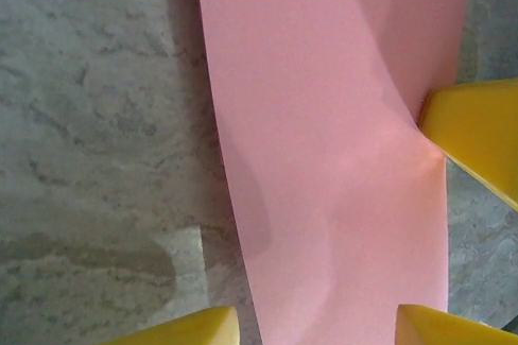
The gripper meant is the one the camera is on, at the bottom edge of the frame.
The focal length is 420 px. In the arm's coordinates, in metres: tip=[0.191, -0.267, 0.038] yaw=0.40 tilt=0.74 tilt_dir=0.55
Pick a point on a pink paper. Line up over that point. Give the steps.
Pink paper: at (333, 15)
Where the gripper would land: (250, 279)
Error right in the image ≈ 0.028 m
Error up in the image ≈ 0.066 m
Image right, in the arm's axes = (cos(yaw), sin(yaw)) = (cos(0.40), sin(0.40)) = (0.921, 0.389)
Image up, in the arm's axes = (-sin(yaw), cos(yaw)) = (-0.389, 0.921)
Move = error right × image right + error up × image up = 0.028 × (0.921, 0.389) + 0.066 × (-0.389, 0.921) = (0.000, 0.072) m
Target = tip + move = (0.191, -0.267) + (0.000, 0.072) = (0.191, -0.195) m
Length of the move = √(0.000² + 0.072²) = 0.072 m
Lined up already (within 0.02 m)? 0.072 ≥ 0.02, so no
